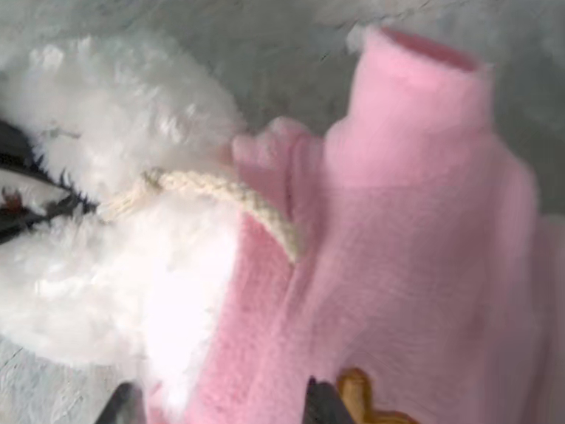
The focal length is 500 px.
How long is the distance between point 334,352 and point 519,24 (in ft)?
0.57

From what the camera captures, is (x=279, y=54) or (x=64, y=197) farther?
(x=279, y=54)

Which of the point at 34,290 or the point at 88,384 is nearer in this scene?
the point at 34,290

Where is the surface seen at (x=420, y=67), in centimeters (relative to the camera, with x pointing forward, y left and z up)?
(13.6, -3.7, 3.7)

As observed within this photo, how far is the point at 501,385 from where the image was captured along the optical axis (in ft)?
0.46

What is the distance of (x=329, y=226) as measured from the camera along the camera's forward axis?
14.2cm

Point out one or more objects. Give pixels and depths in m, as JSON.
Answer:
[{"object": "pink bear-face shirt", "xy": [411, 227], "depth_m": 0.139}, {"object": "teddy bear", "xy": [105, 119], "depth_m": 0.149}]

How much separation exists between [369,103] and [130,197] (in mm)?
76

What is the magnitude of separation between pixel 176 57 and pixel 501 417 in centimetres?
13.5

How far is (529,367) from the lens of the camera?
0.15m

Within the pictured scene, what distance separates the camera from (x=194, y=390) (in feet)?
0.46

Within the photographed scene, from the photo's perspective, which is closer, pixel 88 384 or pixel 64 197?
pixel 64 197

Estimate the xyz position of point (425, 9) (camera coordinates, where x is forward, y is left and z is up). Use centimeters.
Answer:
(24.9, -7.1, 9.5)

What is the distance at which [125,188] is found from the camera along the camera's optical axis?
15.1cm

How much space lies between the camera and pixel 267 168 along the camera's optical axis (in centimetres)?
15.1

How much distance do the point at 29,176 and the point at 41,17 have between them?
11.83 inches

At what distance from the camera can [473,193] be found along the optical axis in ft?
0.47

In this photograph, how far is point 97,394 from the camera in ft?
0.92
